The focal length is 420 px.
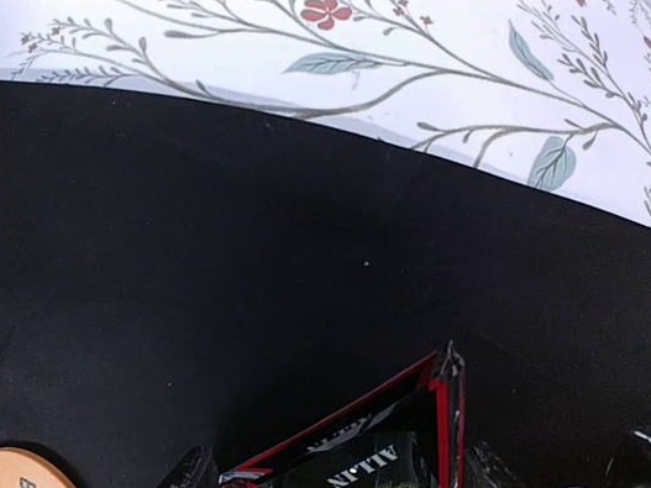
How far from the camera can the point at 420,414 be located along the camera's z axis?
88 millimetres

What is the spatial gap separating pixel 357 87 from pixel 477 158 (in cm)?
4.2

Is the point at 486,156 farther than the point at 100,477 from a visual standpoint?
Yes

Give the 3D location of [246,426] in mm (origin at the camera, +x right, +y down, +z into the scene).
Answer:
(-21, 47, 100)

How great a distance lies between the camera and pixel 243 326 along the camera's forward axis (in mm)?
104

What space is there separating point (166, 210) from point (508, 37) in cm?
13.1

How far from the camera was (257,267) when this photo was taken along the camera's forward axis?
10.7 cm

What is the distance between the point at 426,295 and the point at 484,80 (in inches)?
2.96

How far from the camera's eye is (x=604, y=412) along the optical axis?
0.110 m

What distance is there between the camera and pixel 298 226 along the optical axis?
0.110 m

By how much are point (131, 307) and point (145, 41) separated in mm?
84

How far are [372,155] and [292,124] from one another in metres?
0.024

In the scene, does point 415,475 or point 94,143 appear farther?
point 94,143

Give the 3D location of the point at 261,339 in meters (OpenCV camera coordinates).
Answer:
(-0.016, 0.024, 0.104)

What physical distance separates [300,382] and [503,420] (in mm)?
60

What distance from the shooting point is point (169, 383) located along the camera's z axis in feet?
0.328

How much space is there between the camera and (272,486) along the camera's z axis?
0.287 ft

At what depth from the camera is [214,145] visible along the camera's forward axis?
111 millimetres

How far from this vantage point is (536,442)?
10.6 cm

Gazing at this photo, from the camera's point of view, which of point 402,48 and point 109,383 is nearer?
point 109,383

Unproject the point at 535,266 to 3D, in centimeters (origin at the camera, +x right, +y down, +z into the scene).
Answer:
(6.3, 0.6, 11.5)
